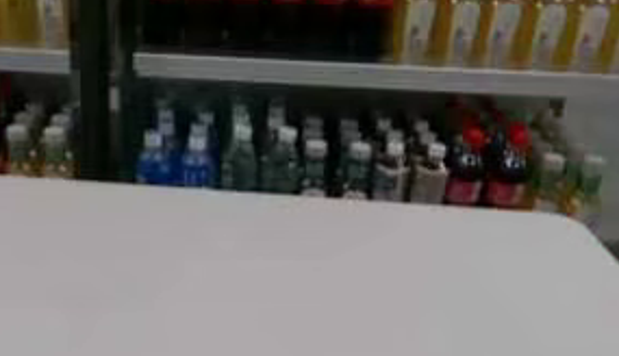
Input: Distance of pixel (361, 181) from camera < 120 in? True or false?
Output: true
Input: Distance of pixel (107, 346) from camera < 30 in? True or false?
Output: true
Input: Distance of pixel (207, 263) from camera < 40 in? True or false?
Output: true
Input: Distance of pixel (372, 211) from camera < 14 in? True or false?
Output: false
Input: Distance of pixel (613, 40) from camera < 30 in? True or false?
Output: false
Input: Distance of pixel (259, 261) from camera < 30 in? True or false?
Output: true
